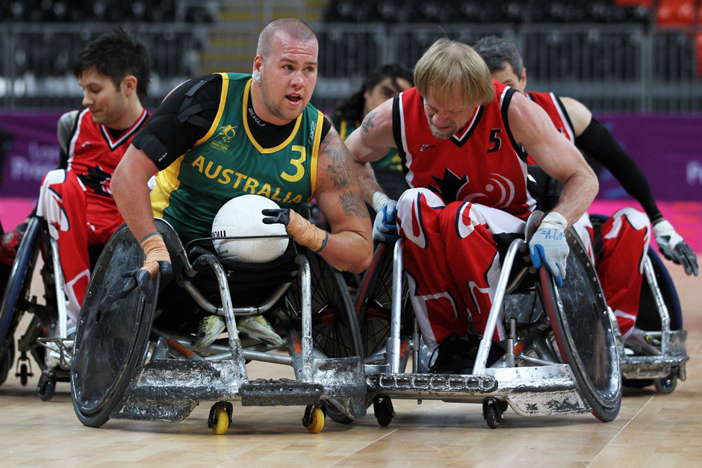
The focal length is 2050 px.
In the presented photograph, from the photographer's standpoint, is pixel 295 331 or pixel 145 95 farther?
pixel 145 95

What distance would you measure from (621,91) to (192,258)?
21022 millimetres

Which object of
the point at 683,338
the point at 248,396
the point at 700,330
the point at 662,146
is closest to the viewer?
the point at 248,396

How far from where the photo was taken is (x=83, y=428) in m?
7.53

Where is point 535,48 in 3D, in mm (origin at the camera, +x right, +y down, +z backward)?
(2527, -2553, -28141)

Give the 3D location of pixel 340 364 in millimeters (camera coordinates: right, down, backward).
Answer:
(-40, 477, -7480)

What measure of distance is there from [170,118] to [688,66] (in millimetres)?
20833

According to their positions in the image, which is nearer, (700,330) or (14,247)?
(14,247)

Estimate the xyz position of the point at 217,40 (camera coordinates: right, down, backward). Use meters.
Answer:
(-2.14, -3.11, -32.91)

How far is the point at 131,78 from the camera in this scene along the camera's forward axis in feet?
34.6

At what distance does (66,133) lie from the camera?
10.5 m

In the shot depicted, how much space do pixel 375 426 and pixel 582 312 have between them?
0.95 m

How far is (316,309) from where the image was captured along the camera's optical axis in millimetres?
8109

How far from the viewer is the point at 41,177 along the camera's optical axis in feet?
88.6

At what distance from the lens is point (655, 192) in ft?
83.9

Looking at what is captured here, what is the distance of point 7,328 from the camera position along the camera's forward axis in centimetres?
928

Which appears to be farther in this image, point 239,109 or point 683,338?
point 683,338

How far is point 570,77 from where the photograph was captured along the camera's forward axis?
93.6 feet

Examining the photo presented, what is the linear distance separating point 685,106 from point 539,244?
2089cm

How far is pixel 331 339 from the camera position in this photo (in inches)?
321

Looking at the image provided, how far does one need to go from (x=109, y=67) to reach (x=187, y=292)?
2785 millimetres

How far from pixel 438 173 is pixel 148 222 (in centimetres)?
135

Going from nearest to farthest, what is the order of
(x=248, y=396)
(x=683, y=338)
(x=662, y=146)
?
(x=248, y=396), (x=683, y=338), (x=662, y=146)
